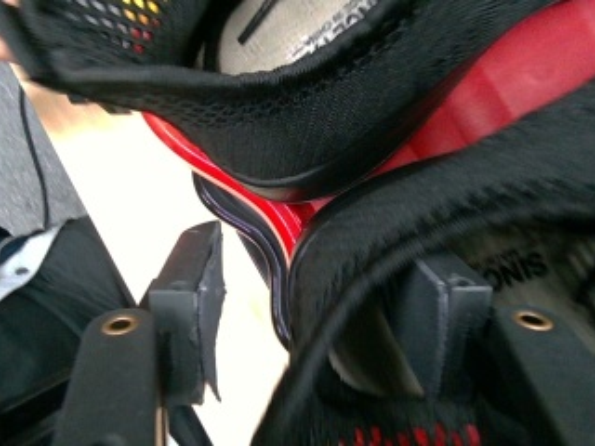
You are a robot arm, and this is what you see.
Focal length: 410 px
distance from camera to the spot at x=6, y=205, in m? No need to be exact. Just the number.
1.01
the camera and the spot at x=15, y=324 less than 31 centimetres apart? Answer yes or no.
no
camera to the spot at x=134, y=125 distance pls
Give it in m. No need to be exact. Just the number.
0.50
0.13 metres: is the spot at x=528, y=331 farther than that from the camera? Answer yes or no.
no
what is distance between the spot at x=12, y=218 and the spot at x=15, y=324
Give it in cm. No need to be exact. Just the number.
72
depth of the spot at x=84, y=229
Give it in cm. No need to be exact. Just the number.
57
